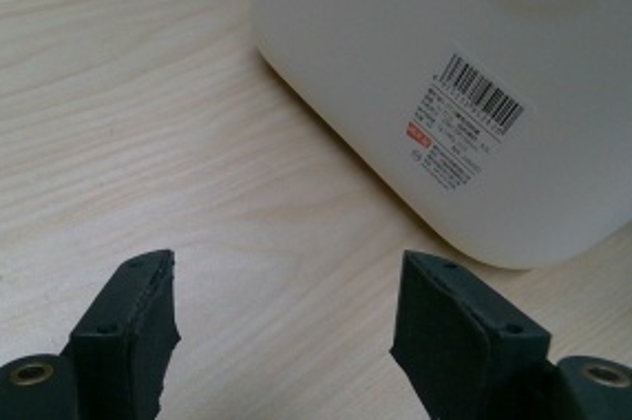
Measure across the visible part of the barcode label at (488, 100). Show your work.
Physical span ≈ 2.3 cm
Opposite edges: (447, 65), (513, 121)
Apparent span = √((513 − 447)² + (121 − 65)²) = 87 px
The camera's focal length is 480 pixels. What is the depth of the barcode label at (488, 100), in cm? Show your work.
Distance from the camera = focal length × physical span ÷ apparent span = 480 × 2.3 ÷ 87 = 12.7 cm
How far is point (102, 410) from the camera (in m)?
0.069
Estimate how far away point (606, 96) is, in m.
0.108
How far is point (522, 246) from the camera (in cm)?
15.0
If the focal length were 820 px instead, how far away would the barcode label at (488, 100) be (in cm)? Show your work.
Distance from the camera = focal length × physical span ÷ apparent span = 820 × 2.3 ÷ 87 = 21.7 cm
